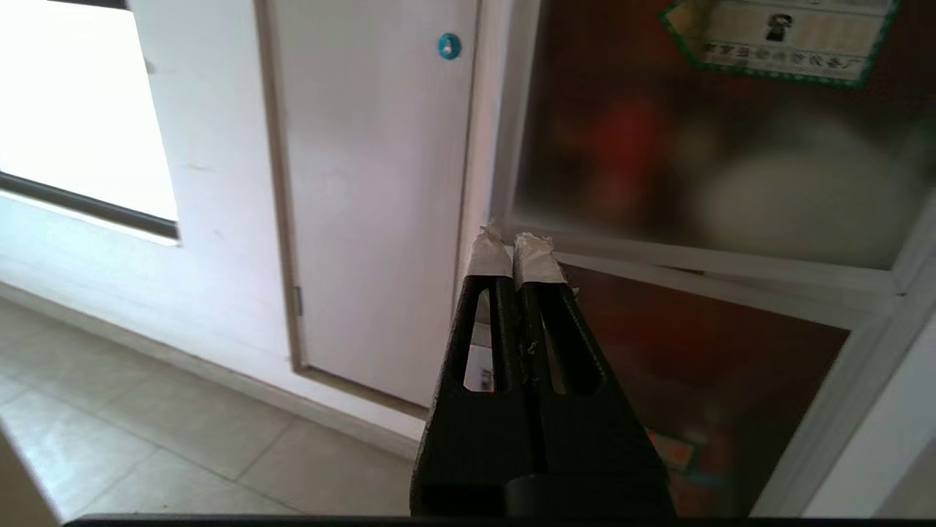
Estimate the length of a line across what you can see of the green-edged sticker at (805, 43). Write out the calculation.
True size ≈ 22.0 cm
Edges: (677, 43), (880, 43)
Size in pixels = 880 - 677 = 203 px
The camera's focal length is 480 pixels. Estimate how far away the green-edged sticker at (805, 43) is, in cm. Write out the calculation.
Distance from the camera = focal length * true size / size in pixels = 480 * 22.0 / 203 = 52.0 cm
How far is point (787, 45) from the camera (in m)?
0.550
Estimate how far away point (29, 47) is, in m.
1.520
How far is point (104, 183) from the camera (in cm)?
166.1
